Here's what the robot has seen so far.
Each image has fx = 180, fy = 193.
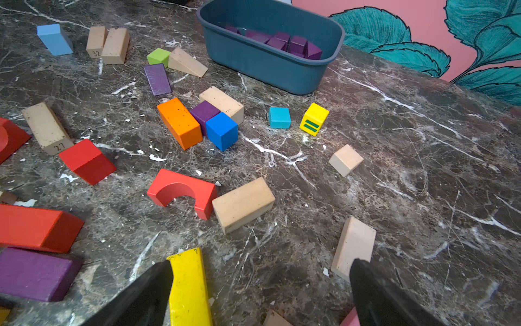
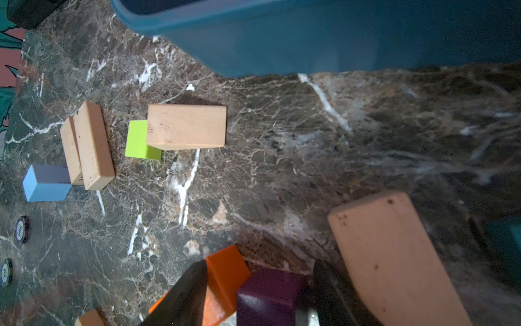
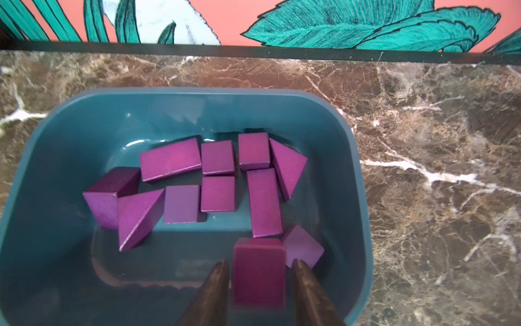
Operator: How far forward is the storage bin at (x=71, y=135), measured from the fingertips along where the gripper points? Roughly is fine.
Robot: 0.08 m
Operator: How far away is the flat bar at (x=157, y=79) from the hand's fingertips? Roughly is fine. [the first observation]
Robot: 0.30 m
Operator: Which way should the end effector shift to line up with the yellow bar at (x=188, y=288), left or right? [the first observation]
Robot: Left
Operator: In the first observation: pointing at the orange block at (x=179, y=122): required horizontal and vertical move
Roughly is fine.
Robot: 0.10 m left, 0.03 m up
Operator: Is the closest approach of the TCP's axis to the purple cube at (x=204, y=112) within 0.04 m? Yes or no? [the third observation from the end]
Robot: No
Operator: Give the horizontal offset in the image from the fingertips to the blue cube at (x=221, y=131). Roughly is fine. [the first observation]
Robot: 0.05 m left
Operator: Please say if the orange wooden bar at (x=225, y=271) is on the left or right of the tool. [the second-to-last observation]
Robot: Left
